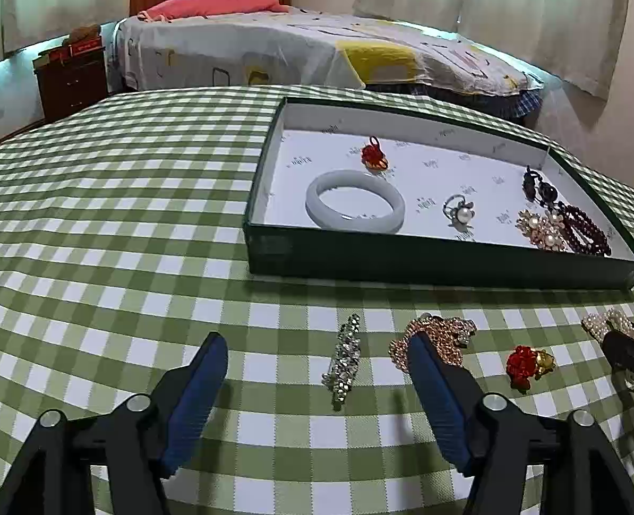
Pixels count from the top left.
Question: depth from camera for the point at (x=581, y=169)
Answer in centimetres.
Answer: Around 40.1 centimeters

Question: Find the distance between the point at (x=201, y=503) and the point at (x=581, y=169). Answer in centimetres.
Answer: Around 62.3 centimeters

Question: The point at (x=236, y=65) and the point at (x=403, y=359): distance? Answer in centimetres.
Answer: Around 79.3 centimeters

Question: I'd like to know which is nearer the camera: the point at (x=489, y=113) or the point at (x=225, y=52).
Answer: The point at (x=225, y=52)

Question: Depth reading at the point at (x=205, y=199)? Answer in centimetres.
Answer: Around 22.5 centimeters

